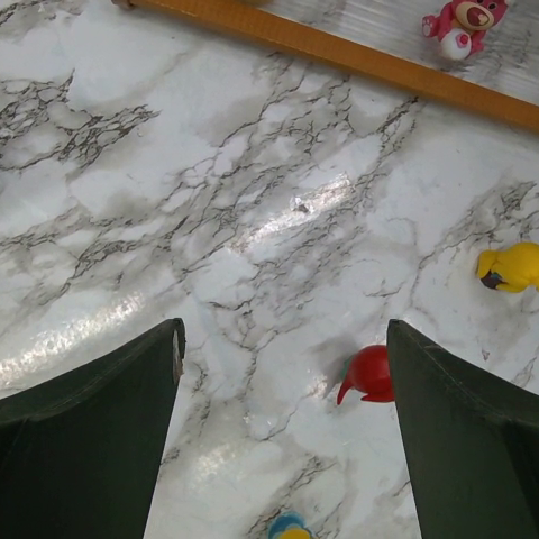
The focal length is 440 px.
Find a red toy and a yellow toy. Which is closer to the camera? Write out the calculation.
Red toy: at (368, 373), depth ≈ 27.2 cm
Yellow toy: at (520, 266), depth ≈ 30.7 cm
Depths: 27.2 < 30.7
Answer: red toy
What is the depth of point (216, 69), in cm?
31.0
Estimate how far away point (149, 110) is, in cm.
29.6
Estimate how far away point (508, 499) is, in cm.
6.3
